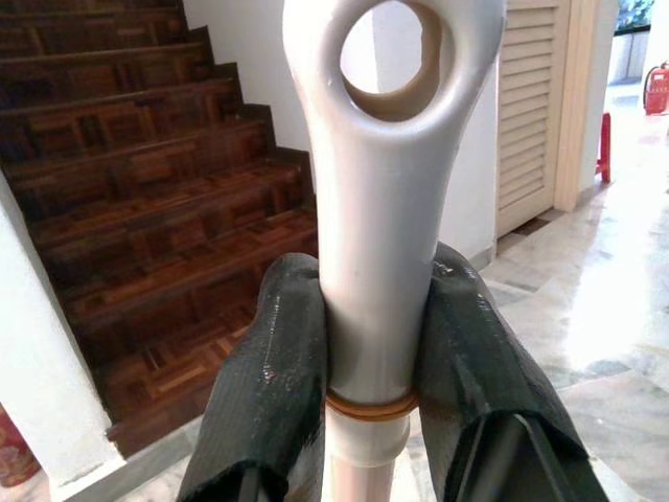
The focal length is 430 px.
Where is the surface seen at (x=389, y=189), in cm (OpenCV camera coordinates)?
(0.7, -0.9, 6.3)

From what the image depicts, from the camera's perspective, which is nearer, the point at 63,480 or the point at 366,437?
the point at 366,437

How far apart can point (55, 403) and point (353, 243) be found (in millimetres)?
992

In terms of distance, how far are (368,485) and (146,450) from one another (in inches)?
40.47

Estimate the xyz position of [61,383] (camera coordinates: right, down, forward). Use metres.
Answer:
(-0.540, 0.263, 0.826)

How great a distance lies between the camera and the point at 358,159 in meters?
0.061

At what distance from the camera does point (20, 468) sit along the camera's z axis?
1017 mm

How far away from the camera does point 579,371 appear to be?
1114mm

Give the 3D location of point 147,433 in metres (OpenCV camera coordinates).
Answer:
(-0.428, 0.417, 0.953)

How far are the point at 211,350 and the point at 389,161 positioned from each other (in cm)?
115.1

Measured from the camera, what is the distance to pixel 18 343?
77.4 cm

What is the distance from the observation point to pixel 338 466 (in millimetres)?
109

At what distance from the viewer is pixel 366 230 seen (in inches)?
2.61

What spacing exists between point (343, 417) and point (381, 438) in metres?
0.014

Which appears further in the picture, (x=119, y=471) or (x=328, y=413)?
(x=119, y=471)

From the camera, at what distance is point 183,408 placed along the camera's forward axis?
38.99 inches

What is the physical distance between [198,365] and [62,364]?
32.0cm

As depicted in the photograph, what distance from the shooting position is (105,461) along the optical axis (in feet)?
3.006

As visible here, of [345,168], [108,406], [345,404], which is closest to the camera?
[345,168]

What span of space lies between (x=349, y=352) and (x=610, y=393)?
121.2cm

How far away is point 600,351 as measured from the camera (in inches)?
46.17

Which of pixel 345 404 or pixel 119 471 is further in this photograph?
pixel 119 471

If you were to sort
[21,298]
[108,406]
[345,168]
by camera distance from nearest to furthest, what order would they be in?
[345,168] < [21,298] < [108,406]
